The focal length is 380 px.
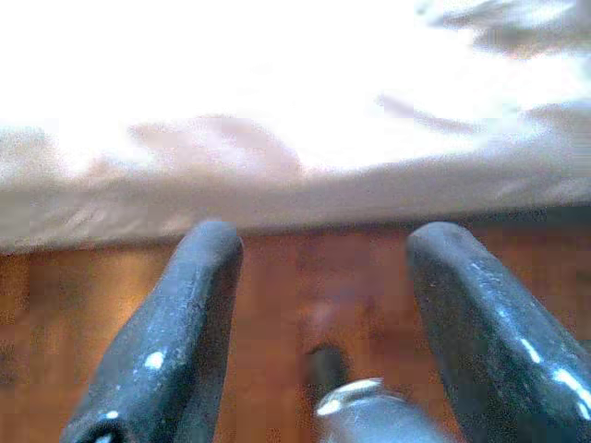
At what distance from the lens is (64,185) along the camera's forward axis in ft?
0.930

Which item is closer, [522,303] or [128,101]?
[522,303]

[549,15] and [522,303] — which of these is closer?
[522,303]

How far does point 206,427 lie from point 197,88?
9.40 inches

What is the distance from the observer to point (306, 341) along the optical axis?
666mm

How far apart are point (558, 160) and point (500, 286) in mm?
268

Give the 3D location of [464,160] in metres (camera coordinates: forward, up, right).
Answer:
(0.274, 0.046, 0.123)

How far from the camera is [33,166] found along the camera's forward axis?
275mm

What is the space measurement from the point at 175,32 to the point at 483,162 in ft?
0.791

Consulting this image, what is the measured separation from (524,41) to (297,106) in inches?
6.45

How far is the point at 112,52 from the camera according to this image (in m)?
0.263

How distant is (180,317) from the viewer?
0.202 feet

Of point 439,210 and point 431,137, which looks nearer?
point 431,137

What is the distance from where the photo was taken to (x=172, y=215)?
341mm

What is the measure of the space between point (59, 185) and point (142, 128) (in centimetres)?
8.2

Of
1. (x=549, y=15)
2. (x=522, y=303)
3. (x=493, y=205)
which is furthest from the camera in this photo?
(x=493, y=205)

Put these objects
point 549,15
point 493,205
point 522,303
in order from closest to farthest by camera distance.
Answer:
point 522,303 < point 549,15 < point 493,205

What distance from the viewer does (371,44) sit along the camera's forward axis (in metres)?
0.262

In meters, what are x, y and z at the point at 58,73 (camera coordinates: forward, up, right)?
(0.261, 0.105, -0.168)

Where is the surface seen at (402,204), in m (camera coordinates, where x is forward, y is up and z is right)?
(0.316, 0.015, 0.088)

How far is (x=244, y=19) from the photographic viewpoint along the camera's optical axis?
0.264 meters

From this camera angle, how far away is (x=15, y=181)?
281 mm

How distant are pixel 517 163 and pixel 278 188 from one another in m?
0.179
